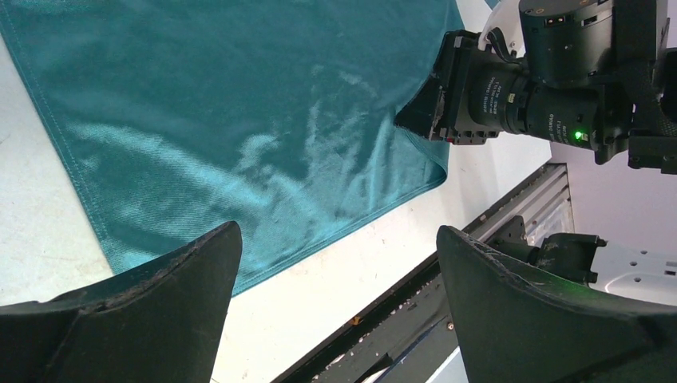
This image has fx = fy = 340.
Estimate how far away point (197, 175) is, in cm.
27.4
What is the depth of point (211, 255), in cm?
11.9
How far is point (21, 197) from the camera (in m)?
0.212
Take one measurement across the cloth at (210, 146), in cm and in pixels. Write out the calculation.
Actual size ≈ 40.1 cm
Edge pixels: (55, 146), (448, 146)
Size in pixels = 448 - 55 = 393 px
